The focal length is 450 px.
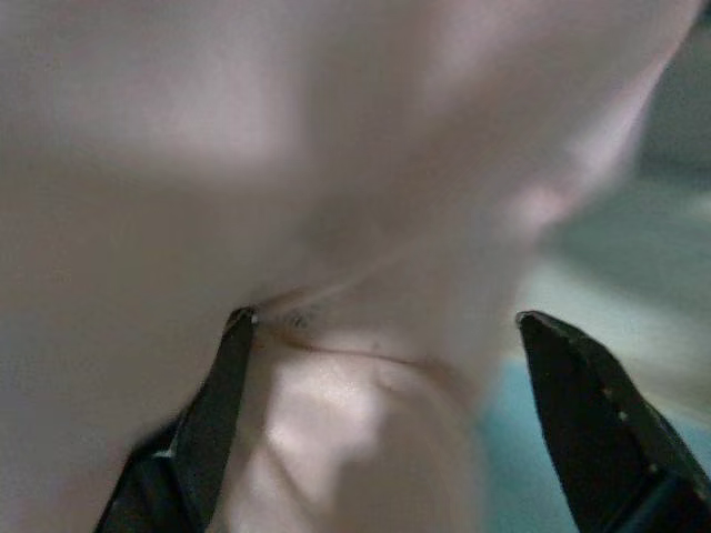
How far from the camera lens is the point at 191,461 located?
7.5cm

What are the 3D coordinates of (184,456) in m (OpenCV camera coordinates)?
(-0.028, 0.031, 0.072)

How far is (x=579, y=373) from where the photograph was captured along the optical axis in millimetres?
85

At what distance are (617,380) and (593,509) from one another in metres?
0.022

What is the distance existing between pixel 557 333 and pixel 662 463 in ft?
0.103

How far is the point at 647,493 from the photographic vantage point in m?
0.069

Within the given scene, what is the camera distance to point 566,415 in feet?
0.292

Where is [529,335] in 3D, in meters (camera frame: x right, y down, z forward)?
(0.040, 0.016, 0.106)

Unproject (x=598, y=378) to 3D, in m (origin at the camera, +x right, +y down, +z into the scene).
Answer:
(0.042, 0.020, 0.080)

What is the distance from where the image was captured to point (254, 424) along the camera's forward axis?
0.338 feet

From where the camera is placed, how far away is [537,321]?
105 mm

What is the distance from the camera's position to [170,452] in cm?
6.9

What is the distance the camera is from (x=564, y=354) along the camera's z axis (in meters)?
0.089

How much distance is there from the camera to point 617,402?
0.075 m
